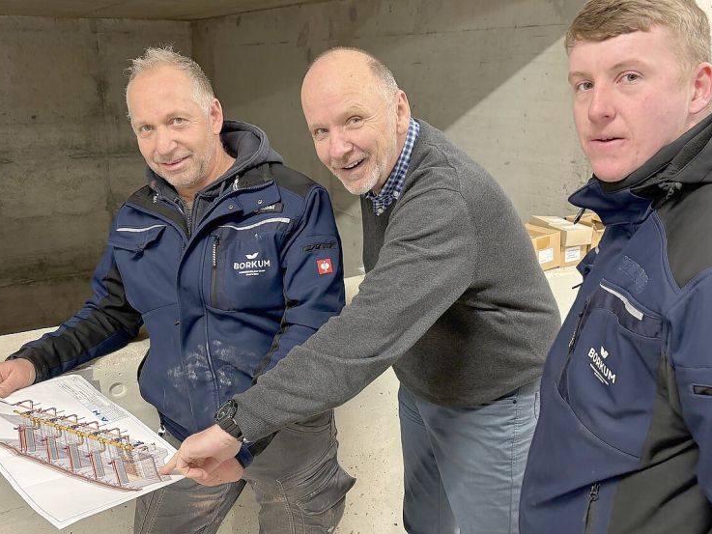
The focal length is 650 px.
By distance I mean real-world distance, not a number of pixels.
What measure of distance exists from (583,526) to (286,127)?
5200 mm

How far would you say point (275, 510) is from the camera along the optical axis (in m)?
1.74

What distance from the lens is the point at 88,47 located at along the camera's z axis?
6.77m

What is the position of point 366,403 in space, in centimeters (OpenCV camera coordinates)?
(4, 47, 222)

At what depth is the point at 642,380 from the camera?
36.5 inches

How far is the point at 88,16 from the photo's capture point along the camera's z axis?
6.51 metres

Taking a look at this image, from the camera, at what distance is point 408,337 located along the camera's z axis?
1264 millimetres

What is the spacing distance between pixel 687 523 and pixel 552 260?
5.85 ft

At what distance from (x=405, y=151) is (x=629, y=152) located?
536 millimetres

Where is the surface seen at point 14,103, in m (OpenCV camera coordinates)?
(-3.45, -1.65, 6.47)

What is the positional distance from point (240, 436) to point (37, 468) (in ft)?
1.39

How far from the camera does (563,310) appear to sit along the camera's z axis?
2614mm

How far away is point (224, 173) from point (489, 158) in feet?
8.21

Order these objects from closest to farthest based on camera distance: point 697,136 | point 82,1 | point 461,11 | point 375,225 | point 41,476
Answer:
point 697,136
point 41,476
point 375,225
point 461,11
point 82,1

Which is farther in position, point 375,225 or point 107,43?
point 107,43

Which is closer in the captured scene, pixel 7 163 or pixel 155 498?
pixel 155 498

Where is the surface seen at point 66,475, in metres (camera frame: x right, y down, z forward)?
(-0.59, 0.42, 1.30)

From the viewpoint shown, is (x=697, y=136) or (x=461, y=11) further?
(x=461, y=11)

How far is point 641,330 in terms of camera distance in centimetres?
92

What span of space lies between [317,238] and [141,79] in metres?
0.60

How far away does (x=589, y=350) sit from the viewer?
1.04m

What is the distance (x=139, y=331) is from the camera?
1.90 m

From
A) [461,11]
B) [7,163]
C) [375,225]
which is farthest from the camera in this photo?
[7,163]
